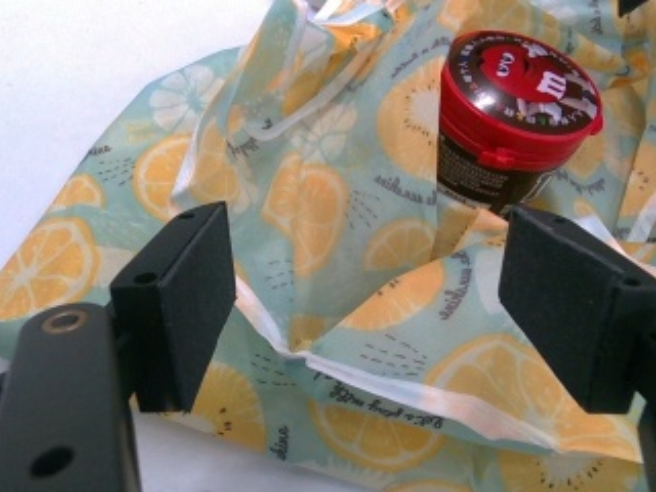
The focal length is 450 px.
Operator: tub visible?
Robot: yes
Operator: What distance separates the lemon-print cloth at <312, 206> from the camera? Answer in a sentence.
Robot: The photo places the lemon-print cloth at <312, 206> at a depth of 17.1 cm.
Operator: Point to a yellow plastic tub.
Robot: There isn't a yellow plastic tub in this view.
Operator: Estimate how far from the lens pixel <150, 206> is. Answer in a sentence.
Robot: From where the picture was taken, pixel <150, 206> is about 17.9 cm away.
